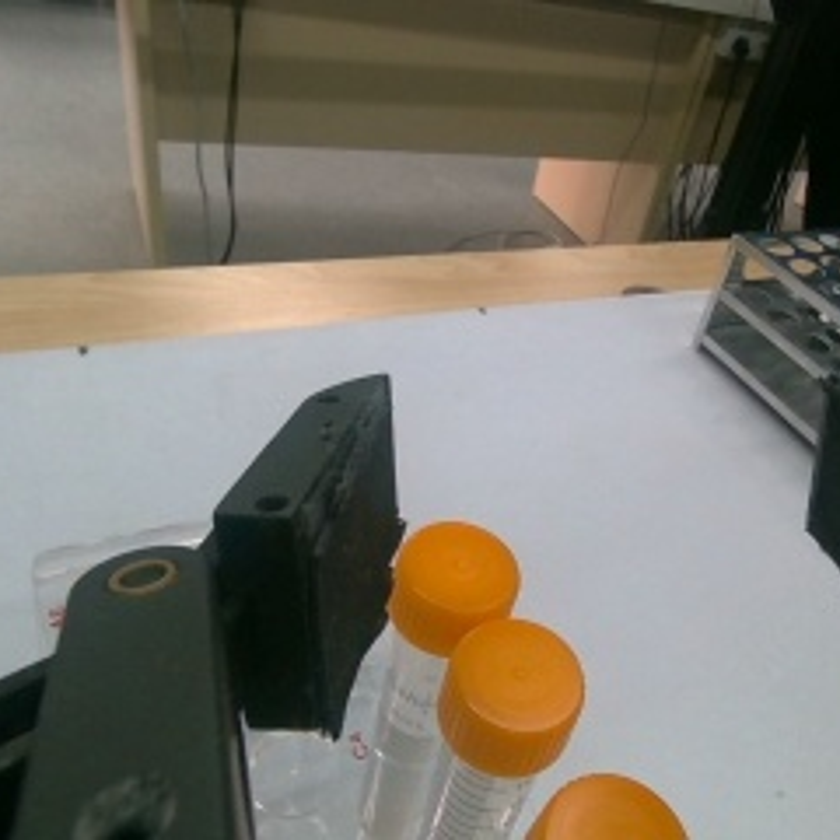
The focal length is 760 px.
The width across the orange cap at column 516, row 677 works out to 19 millimeters.
